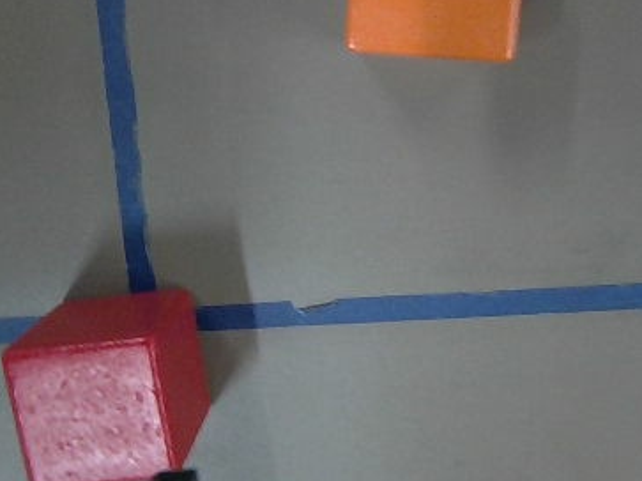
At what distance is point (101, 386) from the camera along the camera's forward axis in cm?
26.7

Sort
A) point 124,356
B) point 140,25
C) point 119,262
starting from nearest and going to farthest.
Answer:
point 124,356, point 140,25, point 119,262

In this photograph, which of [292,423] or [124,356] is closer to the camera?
[124,356]

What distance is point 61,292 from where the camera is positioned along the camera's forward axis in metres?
0.313

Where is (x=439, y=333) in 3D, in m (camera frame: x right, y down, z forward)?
(0.044, 0.034, 0.305)

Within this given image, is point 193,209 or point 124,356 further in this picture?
point 193,209

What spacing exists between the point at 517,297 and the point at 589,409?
5.2cm

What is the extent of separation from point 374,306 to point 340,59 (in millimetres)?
91

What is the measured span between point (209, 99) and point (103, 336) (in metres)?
0.087

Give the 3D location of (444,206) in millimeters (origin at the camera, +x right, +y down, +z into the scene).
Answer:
(44, -12, 293)

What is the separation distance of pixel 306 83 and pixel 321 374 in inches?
4.26

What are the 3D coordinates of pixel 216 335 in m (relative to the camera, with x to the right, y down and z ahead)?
(-0.038, 0.035, 0.313)

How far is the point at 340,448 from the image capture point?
1.049 ft

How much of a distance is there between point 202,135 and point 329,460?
0.133 m

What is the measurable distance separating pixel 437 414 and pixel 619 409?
6.9 cm

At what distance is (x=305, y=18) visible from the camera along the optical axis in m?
0.280

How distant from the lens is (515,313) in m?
0.301

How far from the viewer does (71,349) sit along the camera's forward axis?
0.871ft

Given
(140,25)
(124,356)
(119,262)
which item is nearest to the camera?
(124,356)

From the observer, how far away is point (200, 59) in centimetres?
28.6

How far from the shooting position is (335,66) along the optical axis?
283 mm

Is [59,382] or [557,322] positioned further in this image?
[557,322]

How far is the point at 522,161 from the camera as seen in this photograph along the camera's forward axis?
0.939 ft
